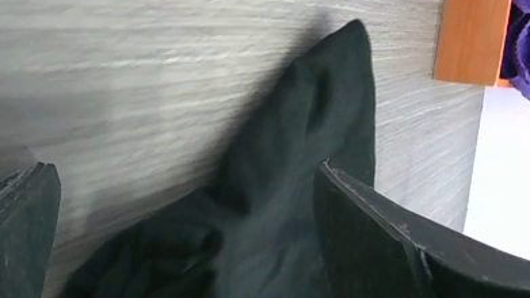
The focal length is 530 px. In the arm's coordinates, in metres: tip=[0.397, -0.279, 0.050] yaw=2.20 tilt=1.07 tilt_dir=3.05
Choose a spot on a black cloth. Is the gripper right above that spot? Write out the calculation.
Black cloth: pixel (220, 272)
Spot straight below the gripper: (102, 159)
Gap right in the picture ≈ 0.019 m
Gap up in the picture ≈ -0.036 m
Picture right, in the arm's axes = (cos(yaw), sin(yaw)) = (cos(2.20), sin(2.20)) = (-0.589, 0.808)
Picture up, in the arm's axes = (-sin(yaw), cos(yaw)) = (-0.808, -0.589)
Move = gap right * picture right + gap up * picture up = 0.019 * (-0.589, 0.808) + (-0.036) * (-0.808, -0.589) = (0.018, 0.037) m
Goal = tip + move = (0.397, -0.279) + (0.018, 0.037) = (0.415, -0.242) m
Length of the move = sqrt(0.018^2 + 0.037^2) = 0.041 m
Lined up (within 0.02 m)? 0.041 >= 0.02, so no
